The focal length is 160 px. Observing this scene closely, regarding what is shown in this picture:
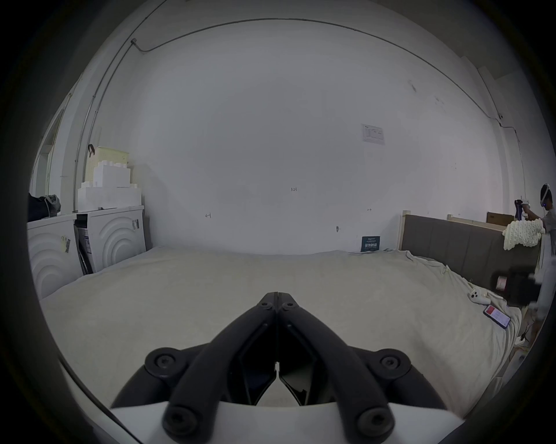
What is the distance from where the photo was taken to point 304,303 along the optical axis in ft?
1.821

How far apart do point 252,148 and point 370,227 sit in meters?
1.113

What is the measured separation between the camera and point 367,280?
68.9 cm

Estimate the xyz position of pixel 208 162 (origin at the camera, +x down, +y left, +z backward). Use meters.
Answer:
(-0.461, 0.538, -1.139)

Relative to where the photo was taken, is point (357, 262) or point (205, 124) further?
point (205, 124)

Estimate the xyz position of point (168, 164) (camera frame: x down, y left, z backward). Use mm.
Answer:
(-499, 941, -1139)

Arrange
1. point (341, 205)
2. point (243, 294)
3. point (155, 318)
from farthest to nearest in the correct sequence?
point (341, 205) → point (243, 294) → point (155, 318)

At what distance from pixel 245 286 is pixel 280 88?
1.436 meters

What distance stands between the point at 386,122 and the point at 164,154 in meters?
1.989

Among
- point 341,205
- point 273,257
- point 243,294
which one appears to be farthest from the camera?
point 341,205

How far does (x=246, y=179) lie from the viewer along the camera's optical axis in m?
1.157

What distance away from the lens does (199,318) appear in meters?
0.428

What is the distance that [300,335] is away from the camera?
2.59 inches

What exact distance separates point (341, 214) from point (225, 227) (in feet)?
2.907

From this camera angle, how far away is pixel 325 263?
957 millimetres

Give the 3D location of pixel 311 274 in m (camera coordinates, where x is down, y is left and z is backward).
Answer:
(0.268, -0.170, -0.810)

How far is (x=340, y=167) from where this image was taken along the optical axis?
114.2cm

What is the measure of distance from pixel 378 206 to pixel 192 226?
4.957 ft

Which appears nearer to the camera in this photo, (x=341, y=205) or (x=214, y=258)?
(x=214, y=258)

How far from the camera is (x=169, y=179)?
1.157 m

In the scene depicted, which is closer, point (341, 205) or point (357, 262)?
point (357, 262)

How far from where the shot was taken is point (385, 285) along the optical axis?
0.620 m

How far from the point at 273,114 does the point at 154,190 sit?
1199 mm
